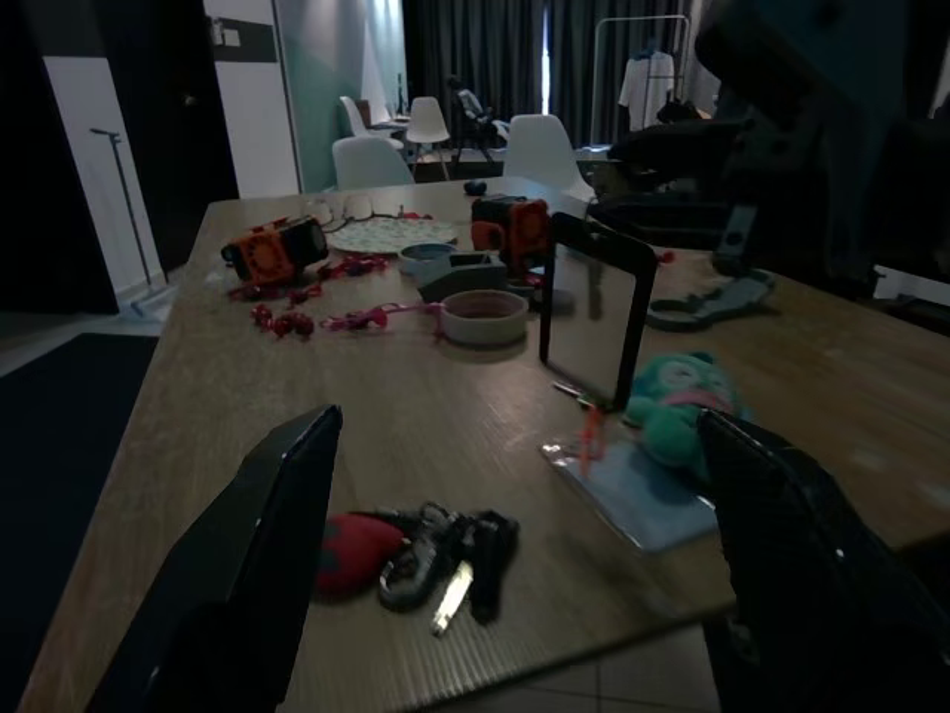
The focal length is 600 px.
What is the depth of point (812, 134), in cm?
19.7
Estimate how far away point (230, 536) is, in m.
0.070
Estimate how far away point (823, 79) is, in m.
0.165
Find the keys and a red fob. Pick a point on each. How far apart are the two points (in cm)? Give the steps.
Keys: pixel (444, 544), depth ~ 30.1 cm
Red fob: pixel (351, 547), depth ~ 29.1 cm
Offset in the image plane ~ 4.5 cm
Depth offset = 30.1 - 29.1 = 1.0 cm
Distance = sqrt(offset in the image plane**2 + depth offset**2) = sqrt(4.5**2 + 1.0**2) = 4.6 cm
